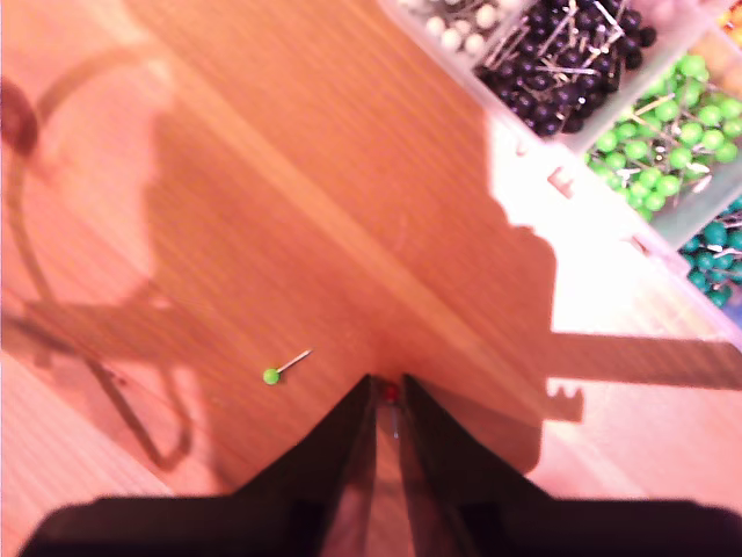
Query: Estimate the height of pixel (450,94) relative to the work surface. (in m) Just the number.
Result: 0.00
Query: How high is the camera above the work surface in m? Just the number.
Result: 0.12
